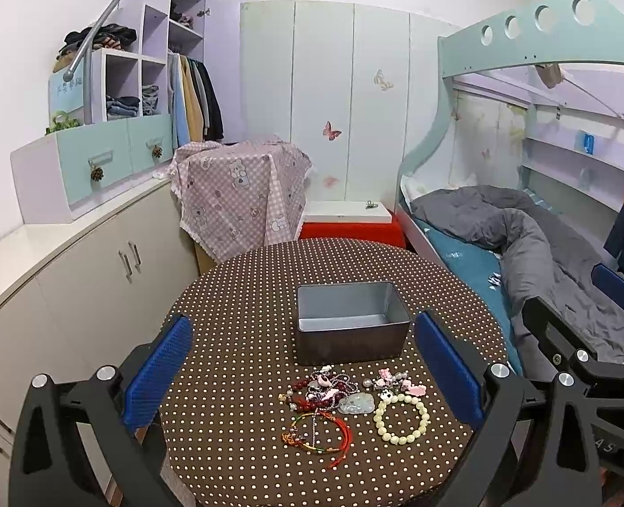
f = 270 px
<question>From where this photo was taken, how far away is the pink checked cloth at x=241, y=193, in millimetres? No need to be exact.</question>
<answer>1159</answer>
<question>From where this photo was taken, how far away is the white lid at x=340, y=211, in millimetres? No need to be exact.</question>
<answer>1732</answer>
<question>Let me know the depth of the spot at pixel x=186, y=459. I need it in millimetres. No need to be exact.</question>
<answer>209</answer>
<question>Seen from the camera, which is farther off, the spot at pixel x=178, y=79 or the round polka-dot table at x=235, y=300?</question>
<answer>spot at pixel x=178, y=79</answer>
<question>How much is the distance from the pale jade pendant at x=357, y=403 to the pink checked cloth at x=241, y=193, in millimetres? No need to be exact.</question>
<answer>1045</answer>
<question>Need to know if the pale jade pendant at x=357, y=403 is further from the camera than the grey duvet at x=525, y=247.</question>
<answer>No</answer>
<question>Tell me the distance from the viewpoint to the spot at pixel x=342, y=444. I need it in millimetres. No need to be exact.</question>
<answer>238</answer>
